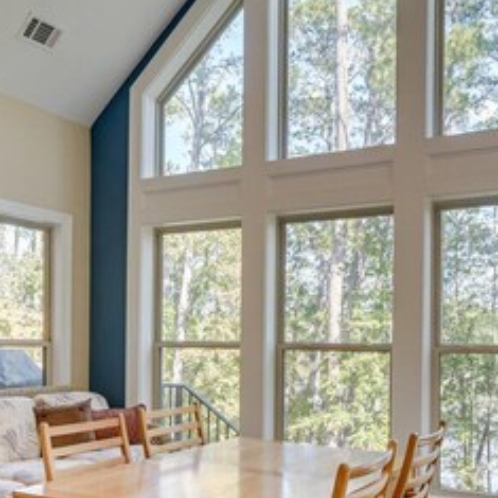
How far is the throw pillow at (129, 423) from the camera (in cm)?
461.7
